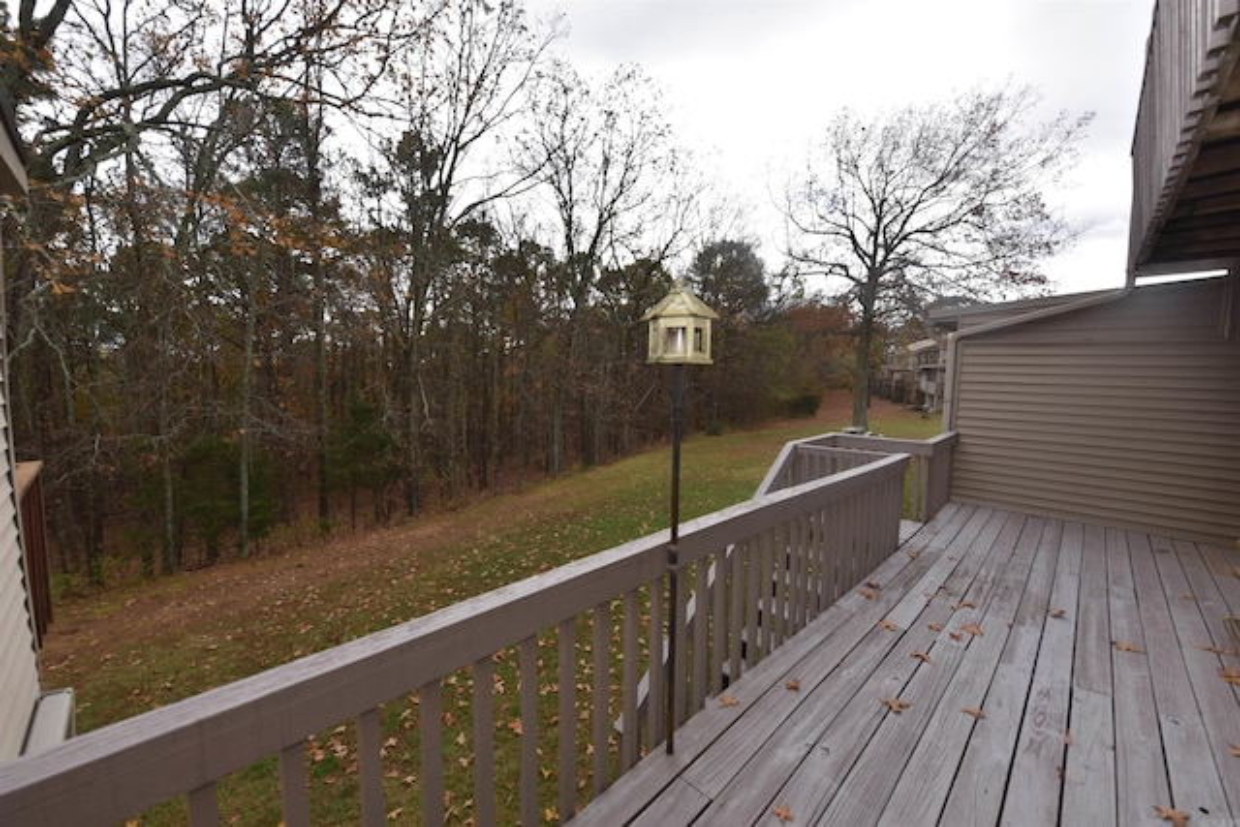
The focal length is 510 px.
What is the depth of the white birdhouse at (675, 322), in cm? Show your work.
Endpoints: (680, 280), (680, 365)
True size ≈ 30.1 cm
Size in the image = 365 - 280 = 85 px
Distance = focal length * true size / size in the image = 510 * 30.1 / 85 = 180.6 cm
